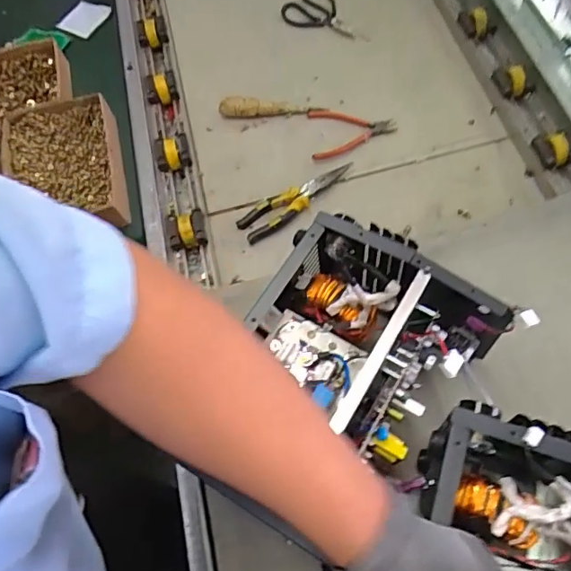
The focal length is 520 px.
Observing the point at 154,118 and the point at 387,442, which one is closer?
the point at 387,442

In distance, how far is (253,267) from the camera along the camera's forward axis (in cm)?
78.9

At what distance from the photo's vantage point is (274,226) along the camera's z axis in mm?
778

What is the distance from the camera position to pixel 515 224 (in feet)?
2.160

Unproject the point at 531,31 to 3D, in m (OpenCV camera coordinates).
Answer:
(0.426, -0.439, 0.846)

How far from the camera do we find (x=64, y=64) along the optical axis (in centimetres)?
85.5

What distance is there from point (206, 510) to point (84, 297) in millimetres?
369

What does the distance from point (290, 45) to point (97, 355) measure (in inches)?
38.26

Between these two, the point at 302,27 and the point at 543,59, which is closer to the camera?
the point at 543,59

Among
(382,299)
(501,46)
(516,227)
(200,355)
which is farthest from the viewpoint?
(501,46)

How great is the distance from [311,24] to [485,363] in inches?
29.06

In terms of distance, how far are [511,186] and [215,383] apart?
65.6cm

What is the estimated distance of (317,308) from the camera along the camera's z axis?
528 millimetres

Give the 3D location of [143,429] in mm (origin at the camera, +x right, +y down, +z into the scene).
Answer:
(-82, 84, 313)

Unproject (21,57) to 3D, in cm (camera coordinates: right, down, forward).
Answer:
(-41.8, -36.3, 85.2)

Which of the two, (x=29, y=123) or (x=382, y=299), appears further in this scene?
(x=29, y=123)

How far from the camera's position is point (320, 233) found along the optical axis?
1.704 ft

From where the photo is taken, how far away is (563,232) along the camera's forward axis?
638mm

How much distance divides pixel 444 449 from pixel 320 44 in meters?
0.879

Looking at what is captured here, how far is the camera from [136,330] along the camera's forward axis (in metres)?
0.284

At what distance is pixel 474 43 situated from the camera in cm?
88.2

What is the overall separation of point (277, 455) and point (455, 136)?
681 millimetres

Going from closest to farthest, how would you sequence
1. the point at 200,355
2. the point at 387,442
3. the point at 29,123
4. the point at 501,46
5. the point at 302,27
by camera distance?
the point at 200,355 < the point at 387,442 < the point at 29,123 < the point at 501,46 < the point at 302,27
